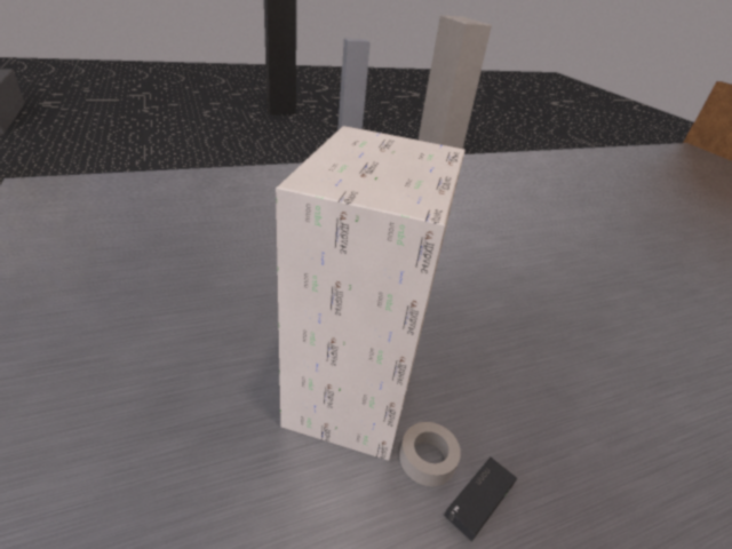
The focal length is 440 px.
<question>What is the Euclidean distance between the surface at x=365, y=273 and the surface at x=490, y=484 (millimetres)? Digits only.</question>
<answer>231</answer>
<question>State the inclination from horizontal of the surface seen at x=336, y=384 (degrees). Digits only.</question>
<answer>90</answer>
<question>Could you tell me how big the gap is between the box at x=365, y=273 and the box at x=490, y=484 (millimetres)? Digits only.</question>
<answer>65</answer>
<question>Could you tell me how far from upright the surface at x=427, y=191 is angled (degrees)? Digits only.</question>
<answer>90</answer>
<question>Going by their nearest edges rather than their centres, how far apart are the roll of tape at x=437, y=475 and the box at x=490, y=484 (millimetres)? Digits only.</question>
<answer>15</answer>
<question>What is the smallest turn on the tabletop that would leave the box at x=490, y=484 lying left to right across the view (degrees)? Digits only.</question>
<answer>46</answer>
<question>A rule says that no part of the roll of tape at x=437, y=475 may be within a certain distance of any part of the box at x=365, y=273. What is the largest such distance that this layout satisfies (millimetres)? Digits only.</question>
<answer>8</answer>
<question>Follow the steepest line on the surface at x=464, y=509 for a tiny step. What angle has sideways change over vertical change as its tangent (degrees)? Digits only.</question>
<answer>90</answer>
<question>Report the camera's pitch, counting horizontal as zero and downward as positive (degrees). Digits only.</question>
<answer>36</answer>
